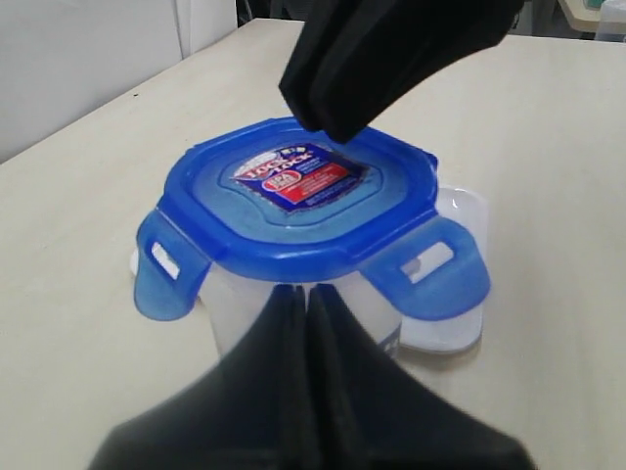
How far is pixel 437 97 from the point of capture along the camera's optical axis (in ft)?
2.09

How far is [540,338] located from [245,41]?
2.432ft

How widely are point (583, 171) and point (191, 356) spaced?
15.81 inches

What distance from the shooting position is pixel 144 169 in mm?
503

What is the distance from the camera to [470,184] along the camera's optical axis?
464 mm

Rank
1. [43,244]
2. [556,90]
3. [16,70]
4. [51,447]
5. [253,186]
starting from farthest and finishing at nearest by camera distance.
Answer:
[556,90], [16,70], [43,244], [51,447], [253,186]

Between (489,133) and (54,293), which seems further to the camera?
(489,133)

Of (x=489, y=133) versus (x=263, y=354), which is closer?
(x=263, y=354)

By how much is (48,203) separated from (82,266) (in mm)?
114

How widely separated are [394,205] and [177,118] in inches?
20.32

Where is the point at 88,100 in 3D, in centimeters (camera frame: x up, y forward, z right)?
(14.6, 63.3, -29.0)

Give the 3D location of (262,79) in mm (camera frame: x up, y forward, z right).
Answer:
(196, 712, -71)

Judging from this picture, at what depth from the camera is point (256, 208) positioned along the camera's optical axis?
14.6 centimetres

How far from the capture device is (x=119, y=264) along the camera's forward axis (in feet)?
1.25

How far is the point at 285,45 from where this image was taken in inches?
33.42

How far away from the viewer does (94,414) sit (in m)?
0.28

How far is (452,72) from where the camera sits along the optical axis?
0.71 metres

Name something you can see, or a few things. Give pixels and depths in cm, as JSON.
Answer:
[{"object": "lid", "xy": [230, 211], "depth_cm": 14.6}]
